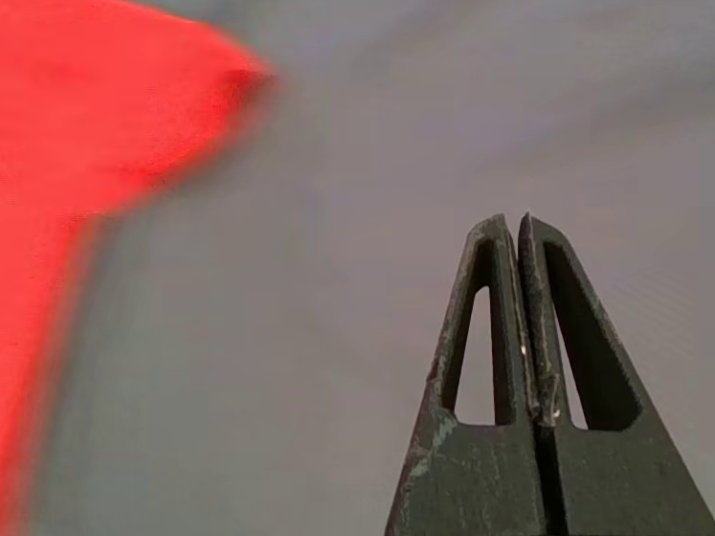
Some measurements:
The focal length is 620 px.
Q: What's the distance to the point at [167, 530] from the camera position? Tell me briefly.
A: Around 14.9 inches.
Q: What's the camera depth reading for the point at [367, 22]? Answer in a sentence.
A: It's roughly 18.8 inches from the lens.
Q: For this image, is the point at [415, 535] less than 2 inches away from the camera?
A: No.
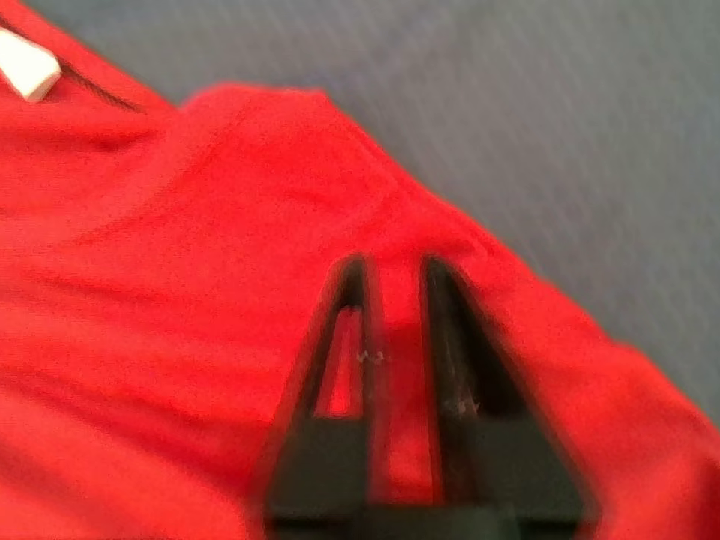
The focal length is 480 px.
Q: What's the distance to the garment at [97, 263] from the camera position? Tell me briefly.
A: Around 6.0 inches.
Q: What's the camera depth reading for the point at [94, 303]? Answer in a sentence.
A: It's roughly 6.0 inches from the lens.
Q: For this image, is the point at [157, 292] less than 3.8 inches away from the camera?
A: No.
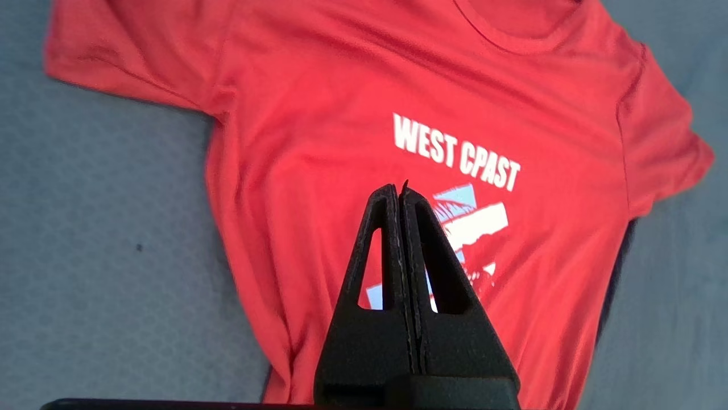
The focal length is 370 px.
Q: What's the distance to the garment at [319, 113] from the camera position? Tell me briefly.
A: Around 9.0 inches.
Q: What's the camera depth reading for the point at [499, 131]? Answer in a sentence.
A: It's roughly 12.3 inches from the lens.
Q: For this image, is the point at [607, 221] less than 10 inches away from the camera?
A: No.
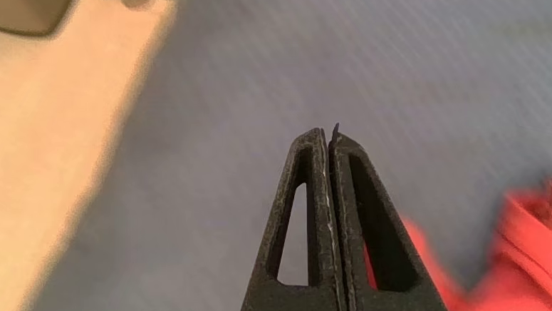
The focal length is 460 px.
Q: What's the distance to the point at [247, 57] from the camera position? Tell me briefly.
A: Around 8.6 inches.
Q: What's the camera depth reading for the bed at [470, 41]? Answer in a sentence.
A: It's roughly 8.5 inches from the lens.
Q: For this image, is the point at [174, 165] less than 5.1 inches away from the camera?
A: No.
